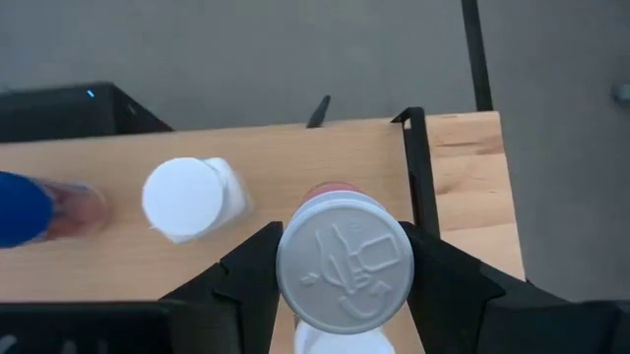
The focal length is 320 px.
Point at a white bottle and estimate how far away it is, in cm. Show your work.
Position in the image: (187, 200)
Opposite edges: (146, 217), (234, 173)
Size in the image = √((234 - 146)² + (217 - 173)²) = 98 px
Physical size ≈ 4.9 cm
Distance = focal length · physical size / size in the image = 320 · 4.9 / 98 = 16.0 cm
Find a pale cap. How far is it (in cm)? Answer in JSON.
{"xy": [343, 261], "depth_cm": 8.8}
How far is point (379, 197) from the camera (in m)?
0.249
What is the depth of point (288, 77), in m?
1.289
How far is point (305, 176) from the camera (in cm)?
24.7
